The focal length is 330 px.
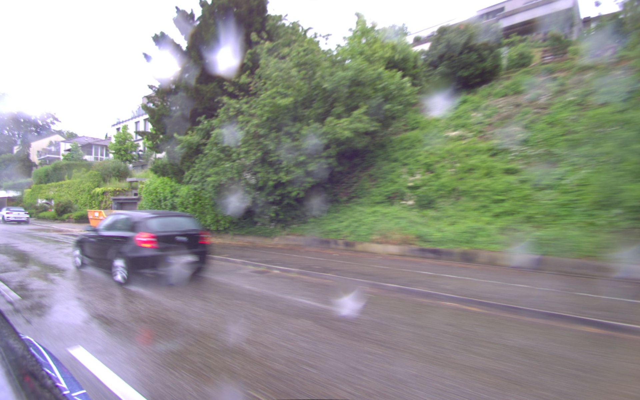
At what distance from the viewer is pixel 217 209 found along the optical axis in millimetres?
14083

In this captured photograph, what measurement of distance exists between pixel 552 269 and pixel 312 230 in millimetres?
7126

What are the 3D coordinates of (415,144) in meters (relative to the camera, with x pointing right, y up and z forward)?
(4.60, 2.41, 15.31)

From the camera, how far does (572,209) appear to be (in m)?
8.82

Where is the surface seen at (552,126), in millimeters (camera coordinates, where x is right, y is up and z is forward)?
(8853, 2618, 12379)

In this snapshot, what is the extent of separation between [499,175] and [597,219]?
3422mm

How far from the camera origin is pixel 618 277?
251 inches

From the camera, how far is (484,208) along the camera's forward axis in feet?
33.7

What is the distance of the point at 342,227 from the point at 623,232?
7080 millimetres

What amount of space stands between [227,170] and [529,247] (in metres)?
9.19

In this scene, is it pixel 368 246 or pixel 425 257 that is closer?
pixel 425 257

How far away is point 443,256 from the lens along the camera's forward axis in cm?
849

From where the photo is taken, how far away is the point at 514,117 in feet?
45.7

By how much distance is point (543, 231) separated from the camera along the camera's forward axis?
857 centimetres

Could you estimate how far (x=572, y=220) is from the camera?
28.0ft

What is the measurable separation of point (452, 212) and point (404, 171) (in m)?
3.92

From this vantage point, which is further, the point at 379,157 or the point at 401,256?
the point at 379,157

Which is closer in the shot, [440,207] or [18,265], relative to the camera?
[18,265]

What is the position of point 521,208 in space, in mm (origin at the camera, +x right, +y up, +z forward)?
(5914, -278, 9514)

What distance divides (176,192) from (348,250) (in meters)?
9.66

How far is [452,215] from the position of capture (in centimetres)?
1030

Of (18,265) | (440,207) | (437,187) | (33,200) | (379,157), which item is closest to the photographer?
(18,265)

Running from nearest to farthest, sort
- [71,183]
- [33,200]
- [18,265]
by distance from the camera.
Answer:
[18,265]
[71,183]
[33,200]
